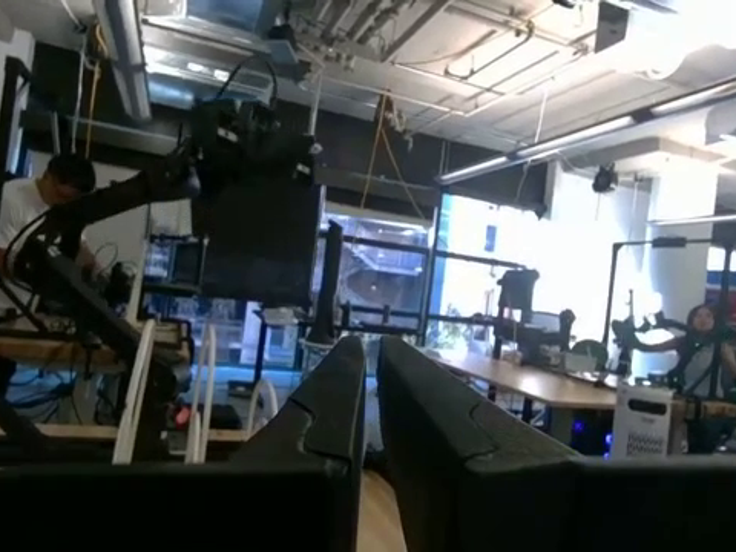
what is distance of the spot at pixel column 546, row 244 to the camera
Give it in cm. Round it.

In camera coordinates, the spot at pixel column 546, row 244 has a depth of 508 centimeters.

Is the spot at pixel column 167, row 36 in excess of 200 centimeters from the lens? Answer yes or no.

yes

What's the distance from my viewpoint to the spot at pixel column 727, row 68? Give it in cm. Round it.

From the viewpoint of this photo, the spot at pixel column 727, row 68 is 350 centimeters away.

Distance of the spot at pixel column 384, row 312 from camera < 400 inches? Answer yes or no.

yes

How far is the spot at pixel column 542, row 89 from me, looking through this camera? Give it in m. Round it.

The spot at pixel column 542, row 89 is at a depth of 4.24 meters.

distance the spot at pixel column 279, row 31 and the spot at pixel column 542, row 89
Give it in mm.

The spot at pixel column 279, row 31 and the spot at pixel column 542, row 89 are 2215 millimeters apart.

